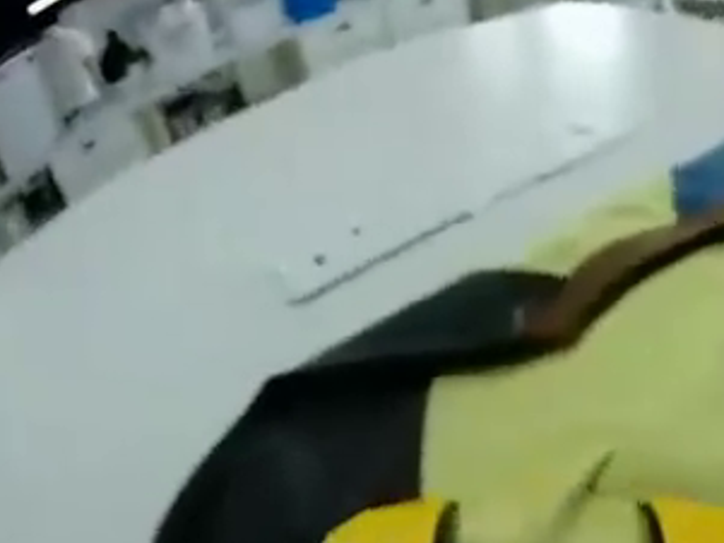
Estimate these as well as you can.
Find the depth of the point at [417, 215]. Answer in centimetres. Roughly 34.6 centimetres from the viewpoint.
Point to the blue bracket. I can't spot any blue bracket.
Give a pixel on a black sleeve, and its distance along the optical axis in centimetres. [285, 445], 20.9 centimetres
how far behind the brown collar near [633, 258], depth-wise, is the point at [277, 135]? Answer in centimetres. Estimated 40.3 centimetres.
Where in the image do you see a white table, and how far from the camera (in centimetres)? [114, 301], 41.8 centimetres
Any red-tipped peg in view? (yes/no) No
